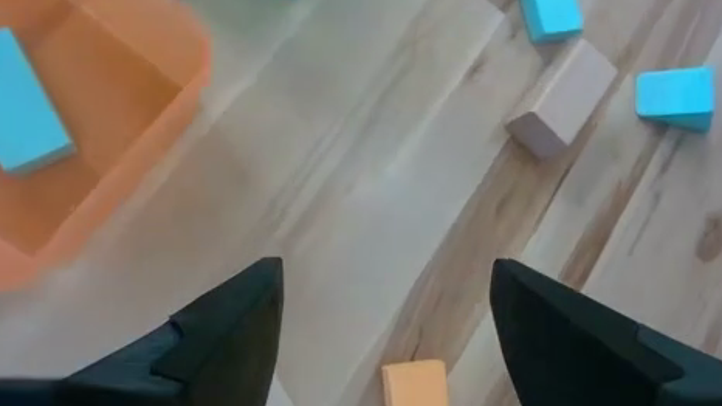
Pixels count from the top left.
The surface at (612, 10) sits 33.3 centimetres from the camera.
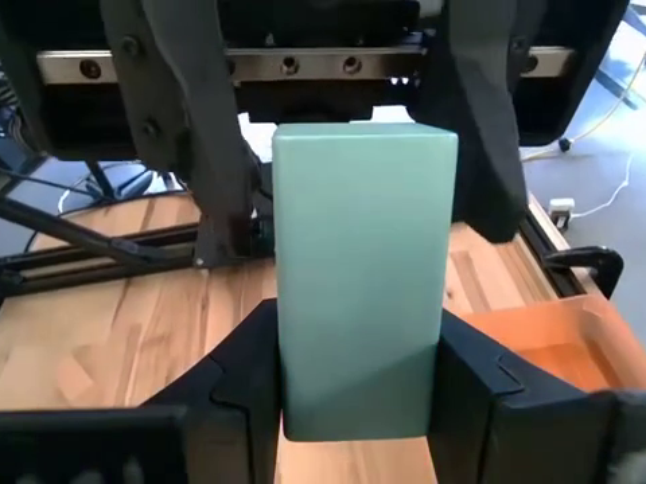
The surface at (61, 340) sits 55.3 centimetres from the camera.
